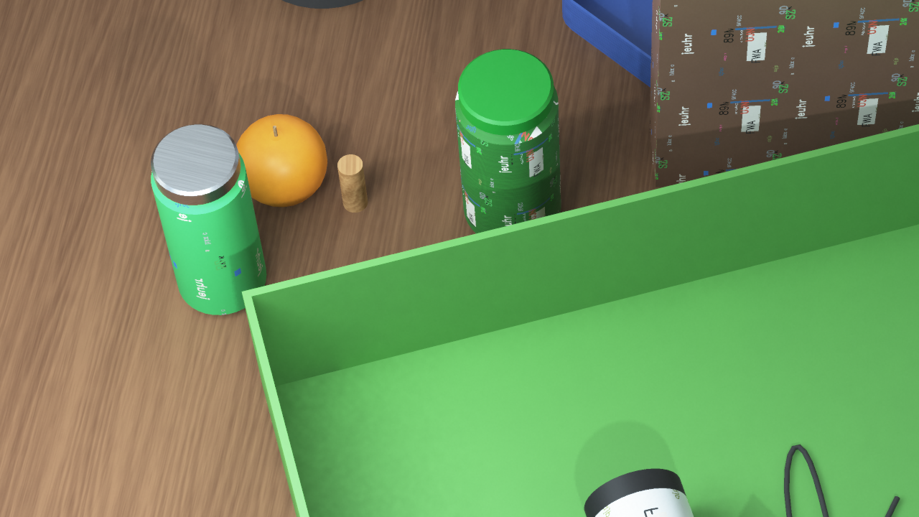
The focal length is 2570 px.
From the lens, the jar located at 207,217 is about six feet away.
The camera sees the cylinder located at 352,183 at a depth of six feet.
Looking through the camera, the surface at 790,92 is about six feet away.
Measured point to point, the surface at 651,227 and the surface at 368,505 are one foot apart.
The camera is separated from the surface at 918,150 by six feet.
